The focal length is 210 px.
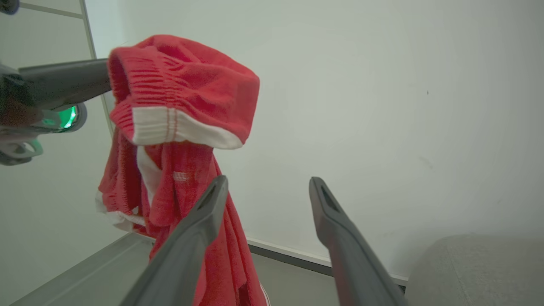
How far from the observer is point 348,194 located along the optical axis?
1.992 feet

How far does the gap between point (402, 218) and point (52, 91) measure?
2.244 feet

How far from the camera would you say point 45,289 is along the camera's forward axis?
24.12 inches

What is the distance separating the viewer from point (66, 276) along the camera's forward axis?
0.668 m

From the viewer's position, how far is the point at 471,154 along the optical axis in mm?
445

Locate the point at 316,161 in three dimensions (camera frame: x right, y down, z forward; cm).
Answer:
(13.6, -2.4, 61.9)

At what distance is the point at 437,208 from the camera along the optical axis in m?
0.511

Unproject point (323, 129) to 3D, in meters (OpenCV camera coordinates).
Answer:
(0.148, -0.112, 0.580)

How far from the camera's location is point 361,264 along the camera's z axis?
2.57 inches

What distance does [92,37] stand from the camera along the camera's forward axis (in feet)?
2.254

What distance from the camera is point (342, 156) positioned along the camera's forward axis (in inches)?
22.81

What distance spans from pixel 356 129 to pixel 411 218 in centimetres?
27.9

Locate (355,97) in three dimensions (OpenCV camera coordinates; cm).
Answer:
(21.3, -18.1, 51.9)

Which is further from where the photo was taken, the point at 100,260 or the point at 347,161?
the point at 100,260

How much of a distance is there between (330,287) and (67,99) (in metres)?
0.765

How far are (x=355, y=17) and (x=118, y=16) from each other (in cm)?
73.6

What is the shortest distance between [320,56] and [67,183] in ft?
2.845

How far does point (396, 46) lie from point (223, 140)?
1.691 ft

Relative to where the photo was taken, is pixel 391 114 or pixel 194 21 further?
pixel 194 21

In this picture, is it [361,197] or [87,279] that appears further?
[87,279]

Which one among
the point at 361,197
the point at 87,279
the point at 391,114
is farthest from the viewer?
the point at 87,279

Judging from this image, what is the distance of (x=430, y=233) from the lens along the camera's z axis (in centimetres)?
53.6

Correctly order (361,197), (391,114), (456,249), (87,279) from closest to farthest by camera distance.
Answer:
(456,249) < (391,114) < (361,197) < (87,279)
